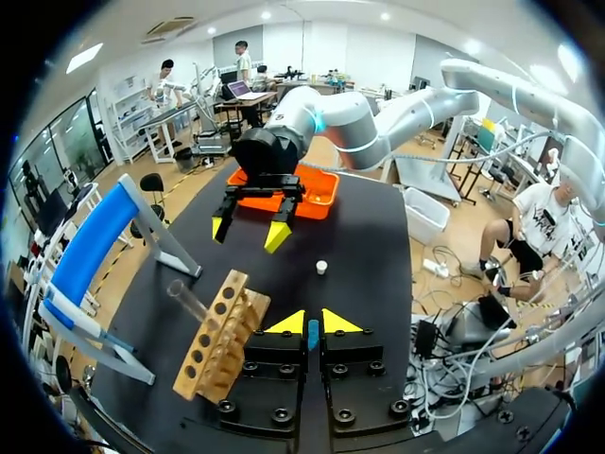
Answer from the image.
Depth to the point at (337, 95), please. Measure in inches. Somewhere near 12.6 in.
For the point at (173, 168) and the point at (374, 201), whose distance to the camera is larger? It's the point at (173, 168).
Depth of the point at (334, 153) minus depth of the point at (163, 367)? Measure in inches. by 86.3 in
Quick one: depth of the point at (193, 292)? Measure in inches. 15.1 in.
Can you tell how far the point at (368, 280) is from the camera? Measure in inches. About 16.8 in from the camera.
